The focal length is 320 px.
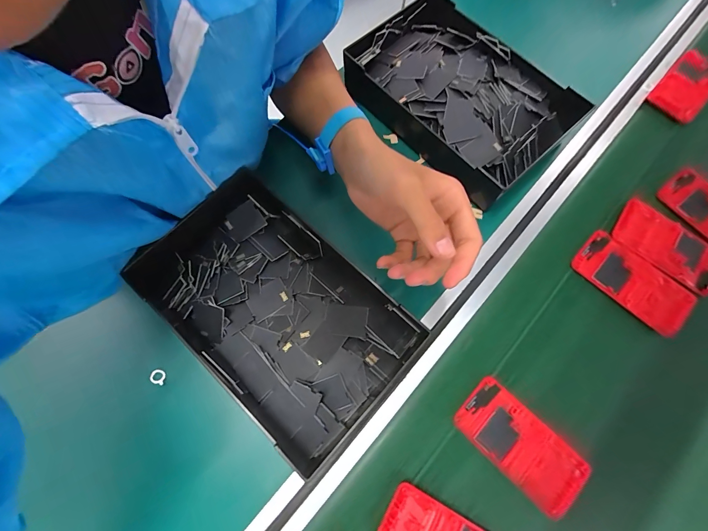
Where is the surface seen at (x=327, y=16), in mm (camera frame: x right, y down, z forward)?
(-25, -236, 305)

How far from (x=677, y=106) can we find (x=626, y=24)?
22.2 cm

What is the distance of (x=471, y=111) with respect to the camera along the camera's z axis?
1.189ft

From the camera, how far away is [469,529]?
29.3 cm

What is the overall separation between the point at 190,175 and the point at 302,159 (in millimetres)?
141

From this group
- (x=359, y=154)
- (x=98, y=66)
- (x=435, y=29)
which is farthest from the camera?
(x=435, y=29)

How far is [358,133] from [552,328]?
33.0 cm

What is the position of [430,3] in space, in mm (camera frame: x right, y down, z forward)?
(100, -343, 421)

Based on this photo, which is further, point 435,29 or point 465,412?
point 435,29

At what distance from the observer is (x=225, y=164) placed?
323mm

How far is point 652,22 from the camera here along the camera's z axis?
0.487m

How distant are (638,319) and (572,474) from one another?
180 mm

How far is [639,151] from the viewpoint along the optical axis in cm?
42.2

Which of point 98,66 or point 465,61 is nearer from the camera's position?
point 98,66

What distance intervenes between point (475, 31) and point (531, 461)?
0.483 metres

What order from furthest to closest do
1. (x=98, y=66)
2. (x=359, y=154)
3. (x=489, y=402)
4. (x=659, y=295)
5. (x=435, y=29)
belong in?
1. (x=435, y=29)
2. (x=659, y=295)
3. (x=489, y=402)
4. (x=359, y=154)
5. (x=98, y=66)

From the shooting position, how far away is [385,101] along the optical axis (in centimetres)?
37.9

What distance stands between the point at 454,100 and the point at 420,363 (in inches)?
11.56

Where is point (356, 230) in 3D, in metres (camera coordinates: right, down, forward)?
(0.004, -0.044, 0.399)

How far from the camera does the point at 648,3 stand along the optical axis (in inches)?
19.67

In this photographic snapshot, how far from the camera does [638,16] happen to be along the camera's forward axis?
0.518 m

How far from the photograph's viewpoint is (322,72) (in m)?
0.353

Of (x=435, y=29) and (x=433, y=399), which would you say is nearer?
(x=433, y=399)
